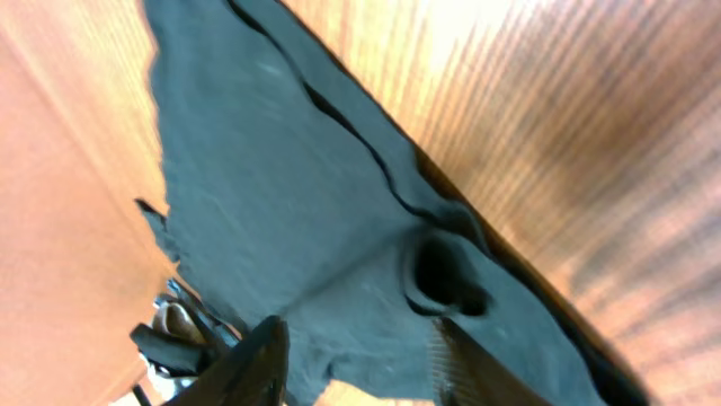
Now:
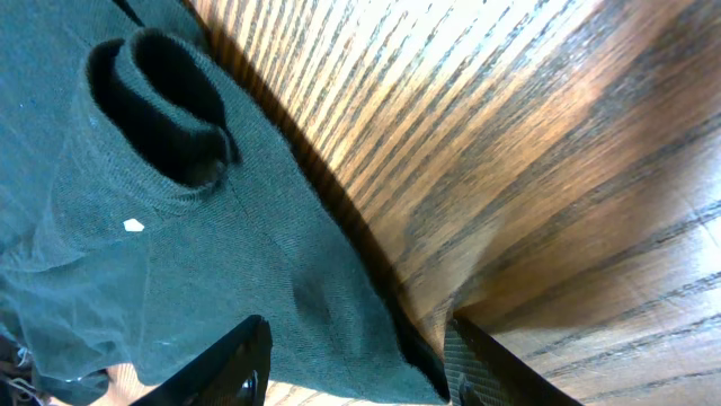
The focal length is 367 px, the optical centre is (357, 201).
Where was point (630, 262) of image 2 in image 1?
out of view
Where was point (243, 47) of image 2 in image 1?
[437, 167]
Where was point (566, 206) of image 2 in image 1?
[716, 271]
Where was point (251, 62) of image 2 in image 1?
[443, 175]
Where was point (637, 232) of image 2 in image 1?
out of view
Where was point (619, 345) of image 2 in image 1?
out of view
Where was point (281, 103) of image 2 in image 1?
[465, 198]
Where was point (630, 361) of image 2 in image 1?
out of view
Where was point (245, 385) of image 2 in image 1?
on the gripper
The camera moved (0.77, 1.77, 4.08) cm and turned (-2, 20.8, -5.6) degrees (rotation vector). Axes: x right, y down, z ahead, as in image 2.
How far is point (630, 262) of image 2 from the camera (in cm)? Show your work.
Same point in image 1: out of view, so can't triangulate
Depth ≈ 6.5 cm
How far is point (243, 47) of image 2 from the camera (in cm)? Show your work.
Same point in image 1: (437, 167)
Lens distortion: small
Corrected for the turn = (437, 167) rotated by (2, -20.8, 5.6) degrees = (306, 156)
Shift in y = 156 − 47 = 109 px
Pixels from centre = 156 − 201 = -45 px
Depth = (focal length × move down − pixels from centre × move ahead) ÷ shift = (367 × 1.77 − (-45) × 4.08) ÷ 109 = (649.59 − (-183.6)) ÷ 109 = 833.19 ÷ 109 = 7.6 cm
